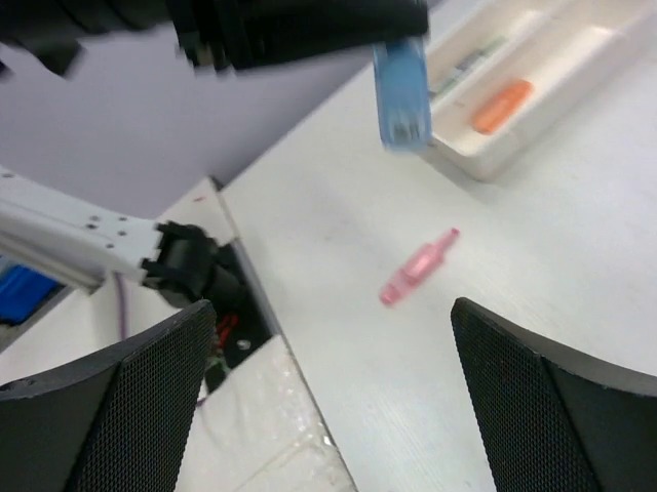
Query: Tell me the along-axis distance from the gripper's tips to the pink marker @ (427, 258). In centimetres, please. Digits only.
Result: 19.9
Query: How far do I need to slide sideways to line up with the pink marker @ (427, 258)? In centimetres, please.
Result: 10.2 to the right
